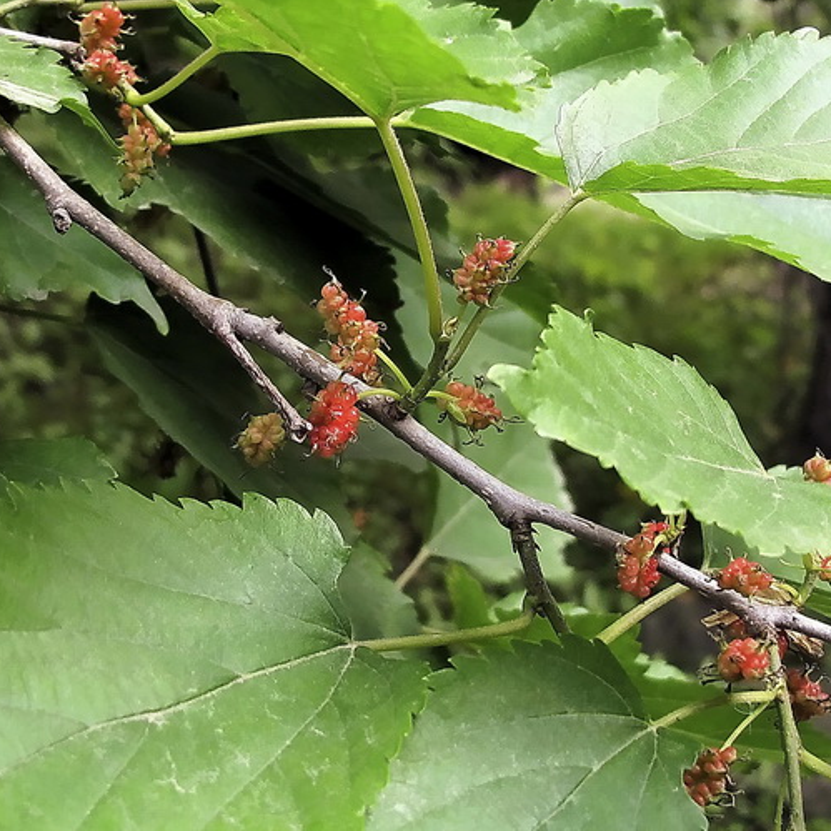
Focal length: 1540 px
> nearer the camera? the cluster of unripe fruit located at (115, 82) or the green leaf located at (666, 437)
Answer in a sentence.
The green leaf sits closer.
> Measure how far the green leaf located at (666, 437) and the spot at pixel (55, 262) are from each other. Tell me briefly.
Roughly 133mm in a straight line.
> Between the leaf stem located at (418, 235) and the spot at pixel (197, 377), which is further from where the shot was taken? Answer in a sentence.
My answer is the spot at pixel (197, 377).
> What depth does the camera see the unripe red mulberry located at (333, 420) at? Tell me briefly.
244mm, roughly.
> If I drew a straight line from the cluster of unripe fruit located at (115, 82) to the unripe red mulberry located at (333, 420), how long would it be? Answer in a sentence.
It comes to 76mm.
